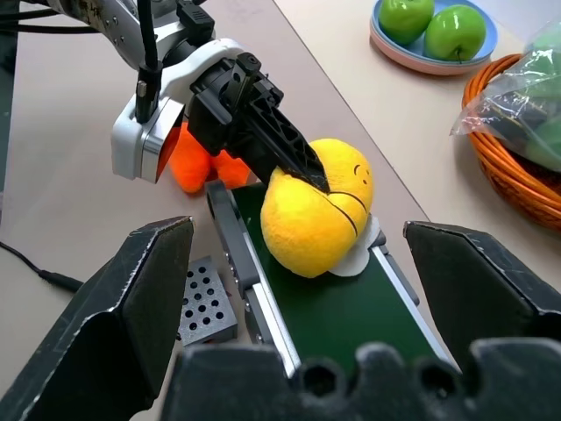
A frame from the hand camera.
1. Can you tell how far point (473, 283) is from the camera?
Approximately 71 millimetres
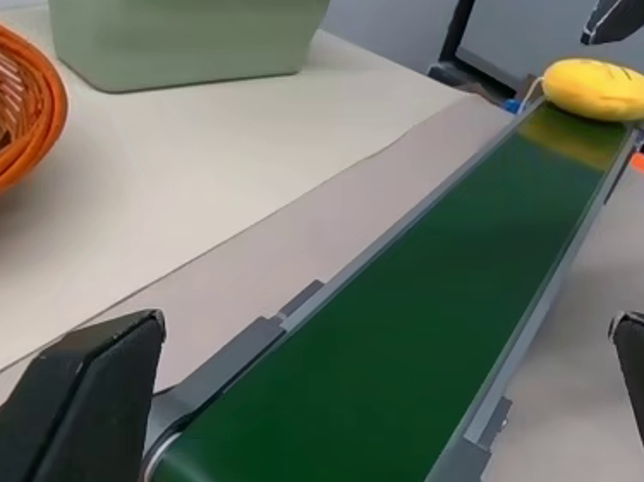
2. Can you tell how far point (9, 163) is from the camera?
Approximately 333 millimetres
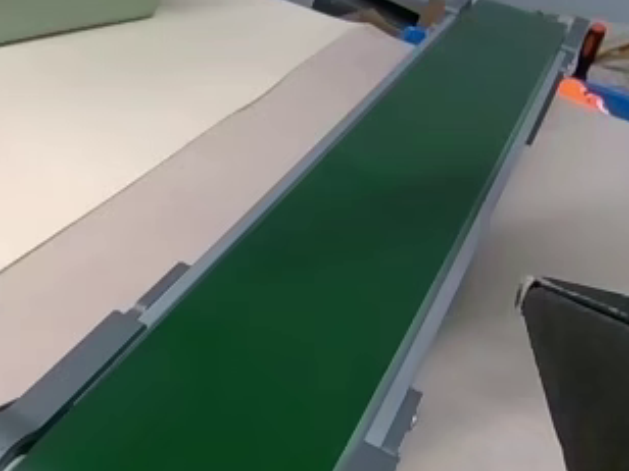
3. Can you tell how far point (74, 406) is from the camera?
Approximately 232 millimetres
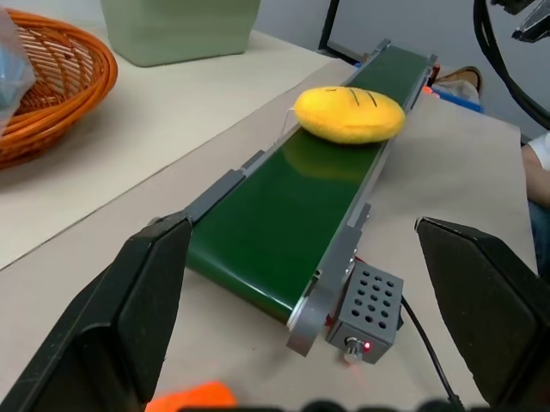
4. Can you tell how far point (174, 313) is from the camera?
Approximately 84 millimetres
